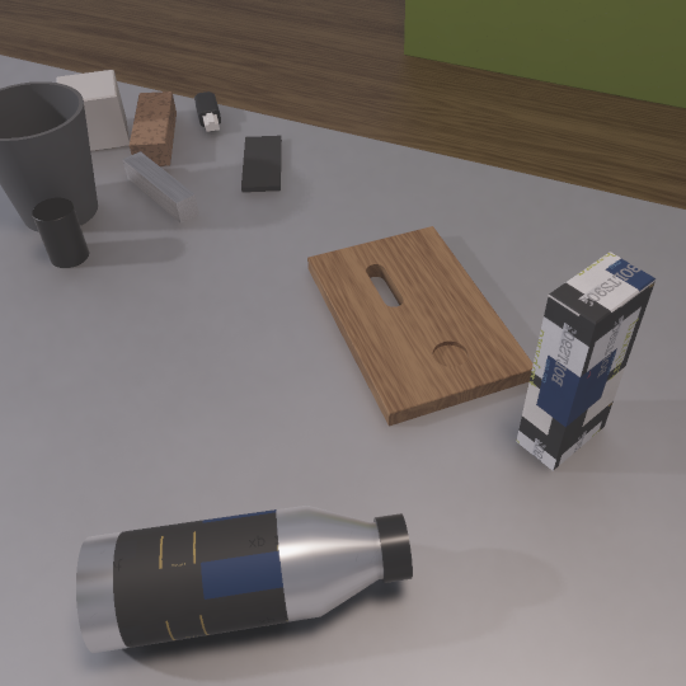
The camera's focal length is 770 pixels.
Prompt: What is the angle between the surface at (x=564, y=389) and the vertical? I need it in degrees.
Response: 0°

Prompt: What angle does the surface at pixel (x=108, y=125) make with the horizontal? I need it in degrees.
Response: 90°

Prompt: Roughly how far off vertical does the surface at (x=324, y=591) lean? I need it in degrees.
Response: 23°

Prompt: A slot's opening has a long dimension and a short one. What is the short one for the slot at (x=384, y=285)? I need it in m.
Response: 0.013m

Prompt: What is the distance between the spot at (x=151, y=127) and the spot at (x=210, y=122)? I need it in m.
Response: 0.050m

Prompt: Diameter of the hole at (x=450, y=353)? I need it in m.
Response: 0.021m

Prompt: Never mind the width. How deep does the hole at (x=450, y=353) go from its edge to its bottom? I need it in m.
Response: 0.003m

